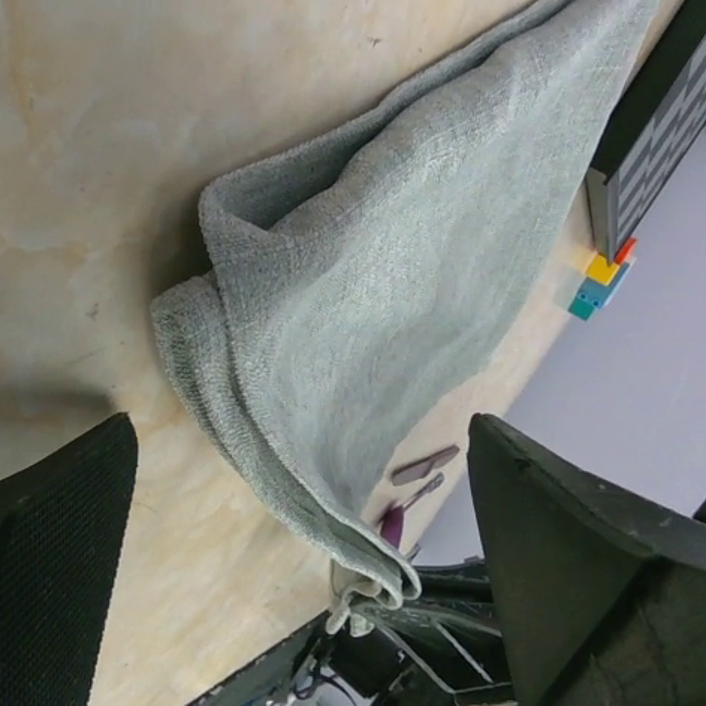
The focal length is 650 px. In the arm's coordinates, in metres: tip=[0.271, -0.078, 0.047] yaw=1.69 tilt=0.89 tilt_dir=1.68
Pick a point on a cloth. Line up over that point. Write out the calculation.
Cloth: pixel (364, 355)
Where the gripper would land: (258, 400)
Error right in the image ≈ 0.075 m
Error up in the image ≈ -0.068 m (measured in the arm's xy plane; from this camera angle, the point appears above the landing spot)
Image right, in the arm's axes = (cos(yaw), sin(yaw)) = (cos(1.69), sin(1.69)) = (-0.119, 0.993)
Image up, in the arm's axes = (-sin(yaw), cos(yaw)) = (-0.993, -0.119)
Move = error right × image right + error up × image up = 0.075 × (-0.119, 0.993) + (-0.068) × (-0.993, -0.119) = (0.059, 0.083) m
New position = tip + move = (0.271, -0.078) + (0.059, 0.083) = (0.330, 0.005) m
Length of the move = √(0.059² + 0.083²) = 0.102 m
Lined up to begin with (within 0.02 m)? 0.102 ≥ 0.02, so no
